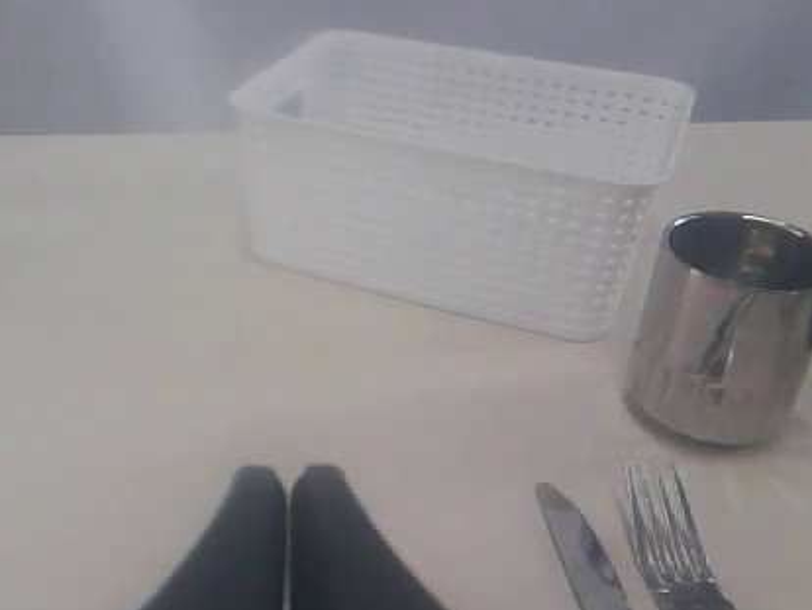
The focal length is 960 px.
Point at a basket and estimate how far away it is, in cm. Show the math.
Pixel: (456, 165)
Endpoints: (238, 122), (645, 216)
Span in the image = √((645 - 238)² + (216 - 122)²) = 418 px
Real span ≈ 19.8 cm
Distance = focal length × real span / span in the image = 960 × 19.8 / 418 = 45.5 cm
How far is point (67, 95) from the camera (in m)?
0.823
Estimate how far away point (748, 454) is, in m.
0.412
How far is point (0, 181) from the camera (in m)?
0.627
